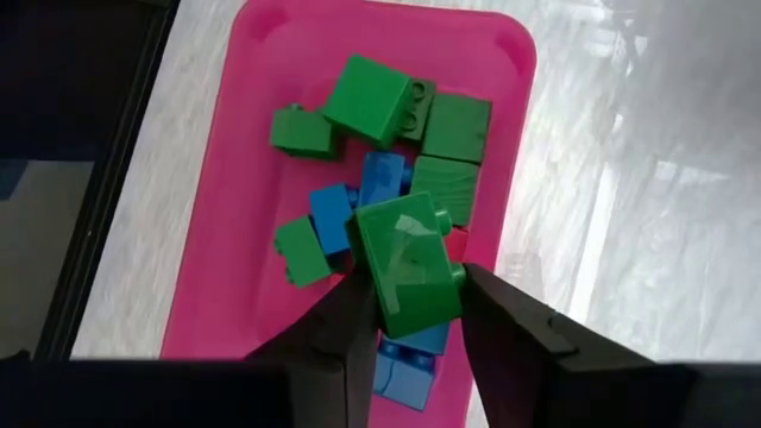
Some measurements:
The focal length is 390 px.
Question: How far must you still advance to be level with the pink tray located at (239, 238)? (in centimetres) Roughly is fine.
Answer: 10 cm

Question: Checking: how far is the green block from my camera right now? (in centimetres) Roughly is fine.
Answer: 9 cm

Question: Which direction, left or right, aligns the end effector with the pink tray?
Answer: left

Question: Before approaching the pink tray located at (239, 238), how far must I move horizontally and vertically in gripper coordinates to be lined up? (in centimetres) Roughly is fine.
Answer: left by 9 cm; down by 3 cm

